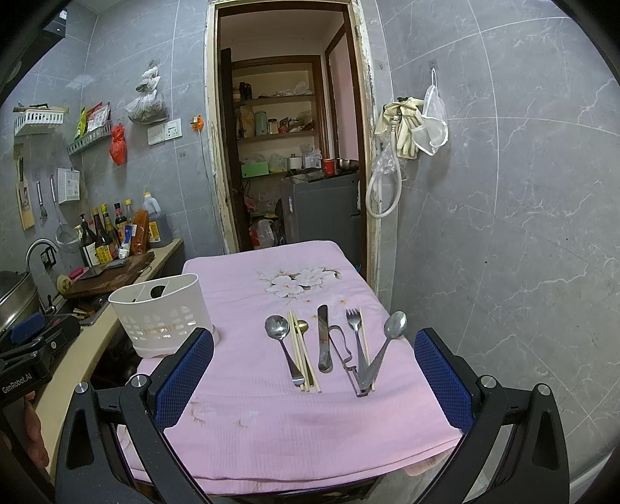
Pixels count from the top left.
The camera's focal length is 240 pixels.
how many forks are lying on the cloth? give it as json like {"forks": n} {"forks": 1}
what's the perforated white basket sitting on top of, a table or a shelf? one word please table
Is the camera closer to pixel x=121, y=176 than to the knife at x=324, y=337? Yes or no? no
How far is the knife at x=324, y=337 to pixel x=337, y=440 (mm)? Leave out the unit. 187
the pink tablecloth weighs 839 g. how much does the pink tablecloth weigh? 839 g
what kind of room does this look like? it looks like a small kitchen with grey tiled walls.
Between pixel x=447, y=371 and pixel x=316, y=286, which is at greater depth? pixel x=316, y=286
